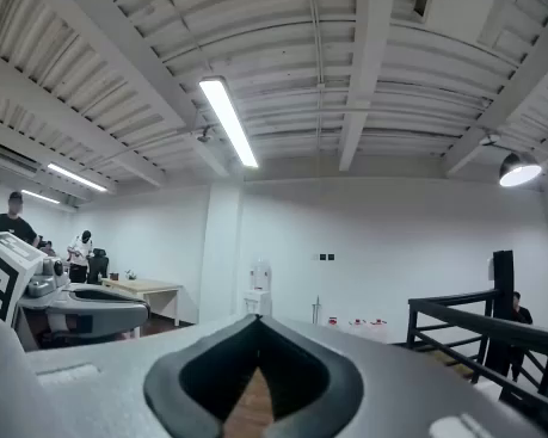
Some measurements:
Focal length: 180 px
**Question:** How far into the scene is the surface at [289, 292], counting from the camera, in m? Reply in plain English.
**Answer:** Seen from the camera, the surface at [289, 292] lies at a depth of 2.36 m.

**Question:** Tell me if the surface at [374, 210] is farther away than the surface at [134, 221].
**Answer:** No

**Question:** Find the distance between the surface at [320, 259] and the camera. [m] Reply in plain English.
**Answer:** Seen from the camera, the surface at [320, 259] lies at a depth of 2.42 m.

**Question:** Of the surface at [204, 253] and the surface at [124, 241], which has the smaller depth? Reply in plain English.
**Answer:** Comparing the surface at [204, 253] and the surface at [124, 241], the smaller distance from the camera belongs to the surface at [204, 253].

